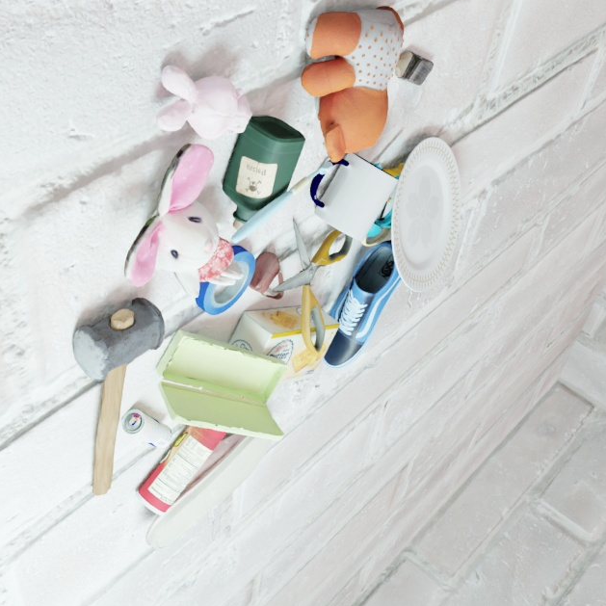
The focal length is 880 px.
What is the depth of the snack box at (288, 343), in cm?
131.0
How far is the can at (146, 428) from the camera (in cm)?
115.8
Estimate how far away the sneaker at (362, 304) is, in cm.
140.5
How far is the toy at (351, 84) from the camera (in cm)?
104.0
